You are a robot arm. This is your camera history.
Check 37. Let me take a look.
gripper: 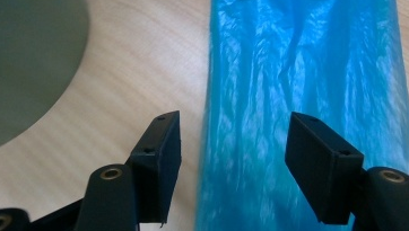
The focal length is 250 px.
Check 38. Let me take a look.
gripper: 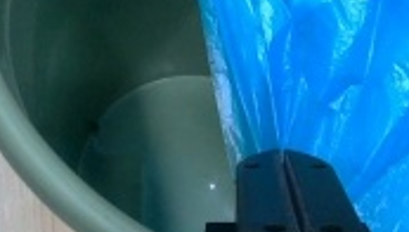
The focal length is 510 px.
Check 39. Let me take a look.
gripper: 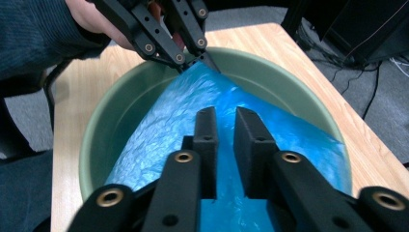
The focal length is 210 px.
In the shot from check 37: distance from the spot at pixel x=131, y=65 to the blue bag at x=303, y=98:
10.4 centimetres
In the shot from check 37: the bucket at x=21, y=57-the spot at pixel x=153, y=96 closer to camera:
The bucket at x=21, y=57
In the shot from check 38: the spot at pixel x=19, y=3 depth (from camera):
19.3 centimetres
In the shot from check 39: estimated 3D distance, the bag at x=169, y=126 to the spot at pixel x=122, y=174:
4.2 centimetres
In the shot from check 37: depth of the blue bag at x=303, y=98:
14.1 centimetres
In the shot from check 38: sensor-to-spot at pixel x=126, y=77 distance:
33.9 centimetres
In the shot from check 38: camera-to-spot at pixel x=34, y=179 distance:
12.3 centimetres
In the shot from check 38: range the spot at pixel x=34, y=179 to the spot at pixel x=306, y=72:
8.8 centimetres
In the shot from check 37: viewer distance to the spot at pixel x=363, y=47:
15.0 centimetres
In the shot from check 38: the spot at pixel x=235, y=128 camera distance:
14.9 centimetres
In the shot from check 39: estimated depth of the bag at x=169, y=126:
14.6 centimetres
